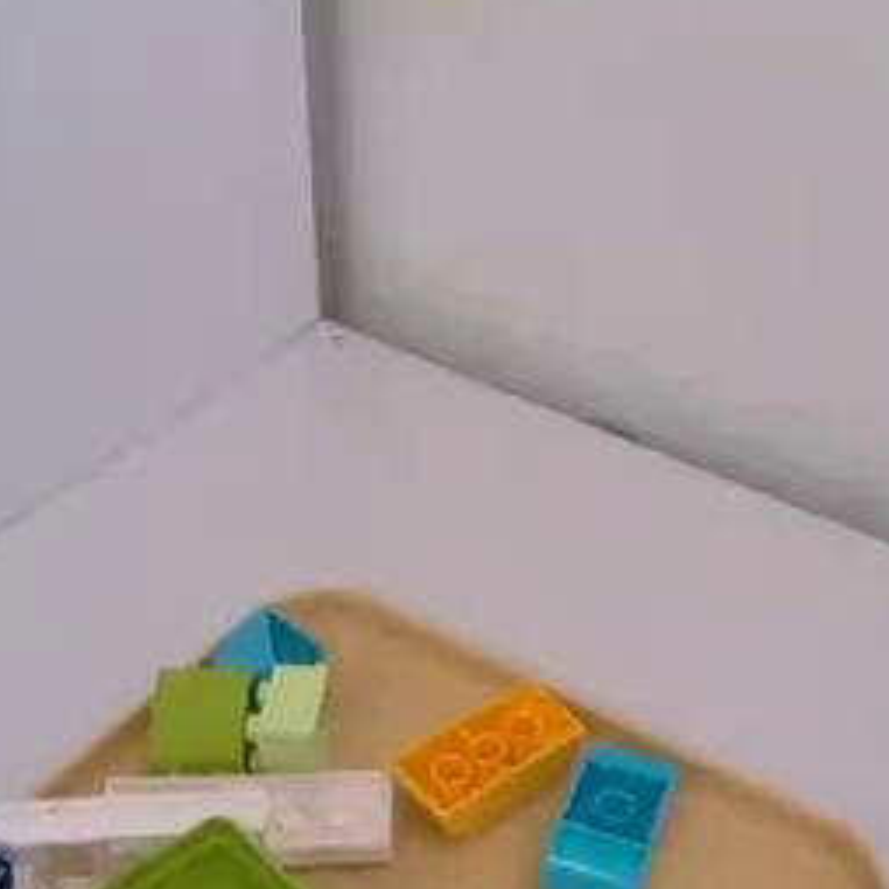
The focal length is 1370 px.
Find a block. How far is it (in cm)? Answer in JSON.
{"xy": [614, 817], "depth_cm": 45.9}
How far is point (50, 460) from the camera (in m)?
0.605
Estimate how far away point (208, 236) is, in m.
0.653
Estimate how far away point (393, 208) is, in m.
0.736
